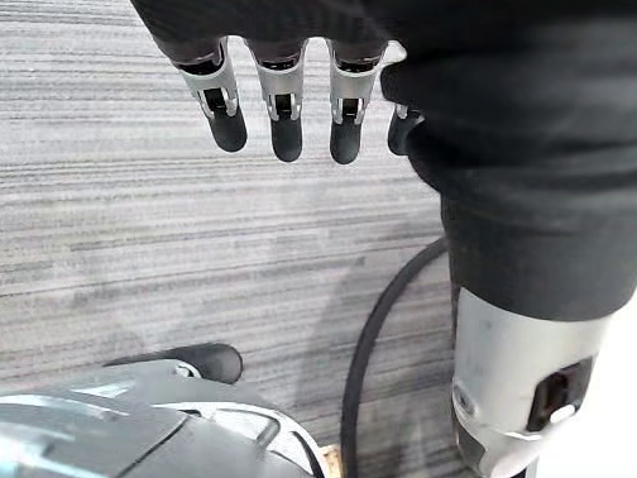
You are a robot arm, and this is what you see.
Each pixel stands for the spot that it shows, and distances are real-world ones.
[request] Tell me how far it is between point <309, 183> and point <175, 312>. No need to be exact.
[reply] roughly 27 cm
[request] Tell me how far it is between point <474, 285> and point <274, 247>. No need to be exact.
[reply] roughly 51 cm
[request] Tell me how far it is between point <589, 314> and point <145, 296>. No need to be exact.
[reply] roughly 54 cm
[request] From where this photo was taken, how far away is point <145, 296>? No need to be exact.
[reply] roughly 52 cm
